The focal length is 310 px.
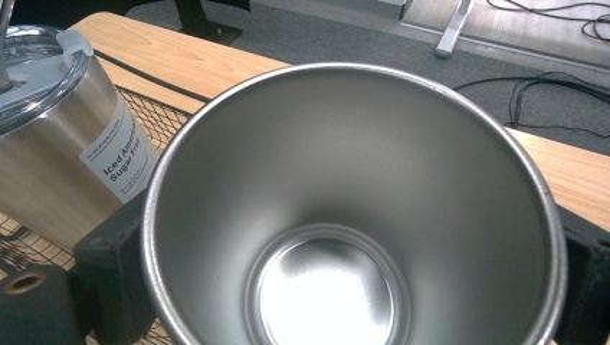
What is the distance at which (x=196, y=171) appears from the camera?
7.7cm

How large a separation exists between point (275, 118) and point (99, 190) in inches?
5.26

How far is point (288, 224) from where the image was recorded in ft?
0.36

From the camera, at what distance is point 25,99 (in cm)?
13.6

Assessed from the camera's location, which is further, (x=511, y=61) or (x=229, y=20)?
(x=229, y=20)

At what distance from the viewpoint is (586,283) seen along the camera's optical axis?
6.2 centimetres

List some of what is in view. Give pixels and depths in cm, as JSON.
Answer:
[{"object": "white label", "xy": [118, 157], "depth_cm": 17.1}]

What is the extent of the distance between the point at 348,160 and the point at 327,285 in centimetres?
4.4

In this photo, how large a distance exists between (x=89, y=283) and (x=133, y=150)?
136 millimetres

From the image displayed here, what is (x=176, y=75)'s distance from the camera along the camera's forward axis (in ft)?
1.31

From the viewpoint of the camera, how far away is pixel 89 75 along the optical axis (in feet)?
0.49

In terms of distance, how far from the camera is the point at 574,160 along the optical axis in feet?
0.99

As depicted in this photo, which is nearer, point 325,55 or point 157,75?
point 157,75

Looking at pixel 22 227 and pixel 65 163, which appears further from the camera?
pixel 22 227

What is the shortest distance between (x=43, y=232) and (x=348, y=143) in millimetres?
193

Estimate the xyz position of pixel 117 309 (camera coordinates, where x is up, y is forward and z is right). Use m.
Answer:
(-0.029, 0.064, -0.039)

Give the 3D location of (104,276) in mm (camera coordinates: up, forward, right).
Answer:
(-21, 62, -40)

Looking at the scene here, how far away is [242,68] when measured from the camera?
1.329 ft
